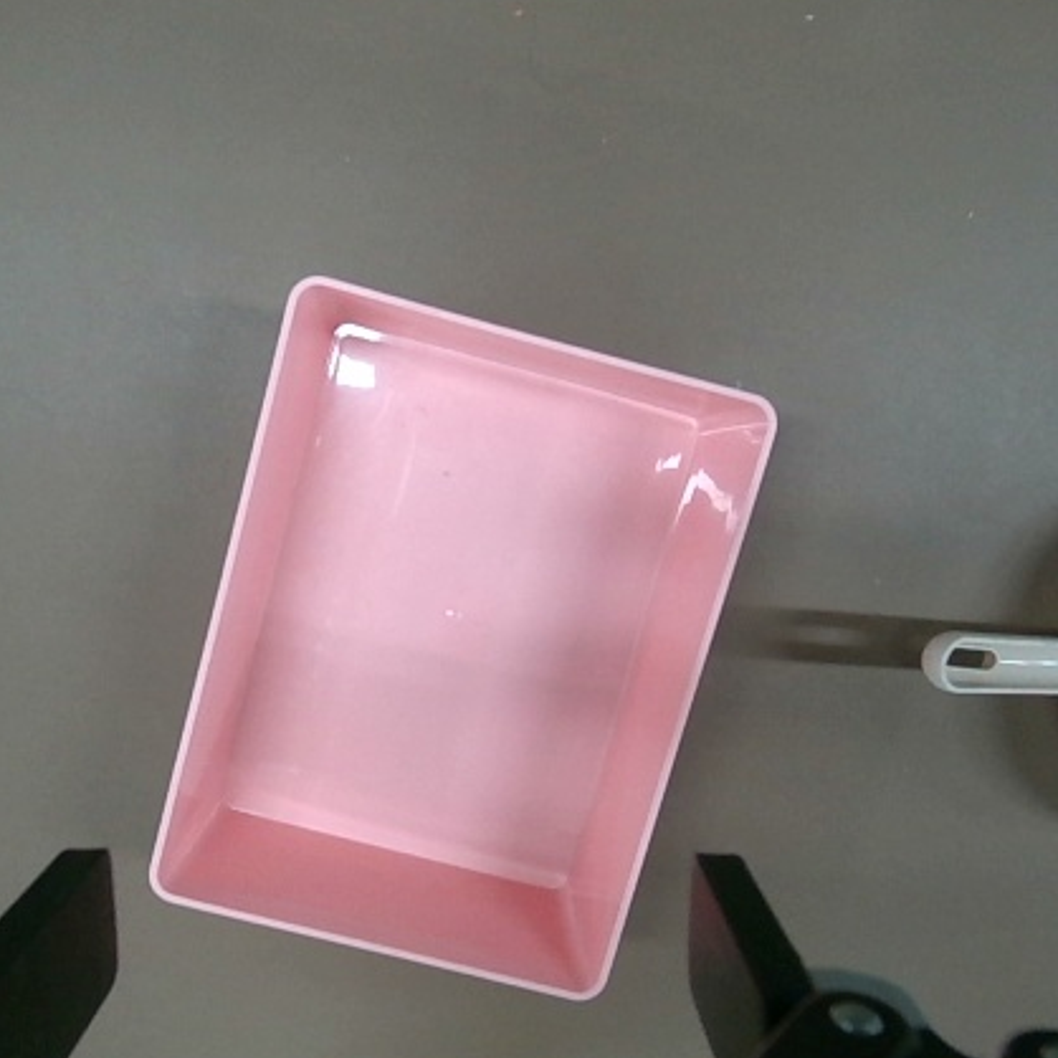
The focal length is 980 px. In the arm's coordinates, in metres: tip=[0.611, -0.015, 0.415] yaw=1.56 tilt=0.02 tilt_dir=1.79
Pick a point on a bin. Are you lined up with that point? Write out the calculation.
Bin: at (469, 641)
Spot straight below the gripper: (431, 587)
Offset right in the picture: about 0.022 m
Offset up in the picture: about -0.034 m
Picture right, in the arm's axes = (cos(yaw), sin(yaw)) = (cos(1.56), sin(1.56)) = (0.011, 1.000)
Picture up, in the arm's axes = (-sin(yaw), cos(yaw)) = (-1.000, 0.011)
Move = offset right * picture right + offset up * picture up = 0.022 * (0.011, 1.000) + (-0.034) * (-1.000, 0.011) = (0.034, 0.022) m
Target = tip + move = (0.611, -0.015) + (0.034, 0.022) = (0.645, 0.007) m
Length of the move = sqrt(0.034^2 + 0.022^2) = 0.040 m
Lined up (within 0.02 m)? 0.040 >= 0.02, so no
